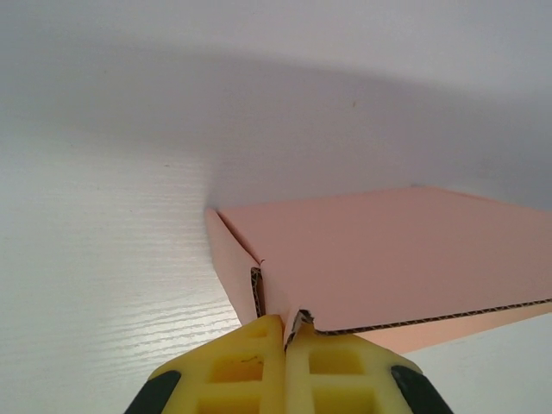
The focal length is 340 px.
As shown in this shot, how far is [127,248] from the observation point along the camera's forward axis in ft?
0.616

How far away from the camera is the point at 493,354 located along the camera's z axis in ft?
0.931

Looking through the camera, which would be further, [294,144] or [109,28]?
[294,144]

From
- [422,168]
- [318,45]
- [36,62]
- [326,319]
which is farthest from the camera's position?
[422,168]

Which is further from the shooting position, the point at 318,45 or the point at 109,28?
the point at 318,45

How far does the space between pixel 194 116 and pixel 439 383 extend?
27.4cm

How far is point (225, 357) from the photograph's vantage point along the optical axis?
0.071 meters

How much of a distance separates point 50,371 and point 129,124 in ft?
0.462

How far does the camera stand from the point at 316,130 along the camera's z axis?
0.706 feet

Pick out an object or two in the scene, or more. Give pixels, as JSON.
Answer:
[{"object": "paper box", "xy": [388, 260]}]

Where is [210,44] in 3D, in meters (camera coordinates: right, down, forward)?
(-0.036, -0.092, 0.190)

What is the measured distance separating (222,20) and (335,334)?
182mm

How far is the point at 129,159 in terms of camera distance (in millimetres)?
184

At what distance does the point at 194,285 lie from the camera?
0.201 meters

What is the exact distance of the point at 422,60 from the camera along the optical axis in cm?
23.4

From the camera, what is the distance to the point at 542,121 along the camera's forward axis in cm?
27.4

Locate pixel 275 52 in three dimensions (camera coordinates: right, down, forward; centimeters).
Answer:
(0.1, -9.3, 20.2)
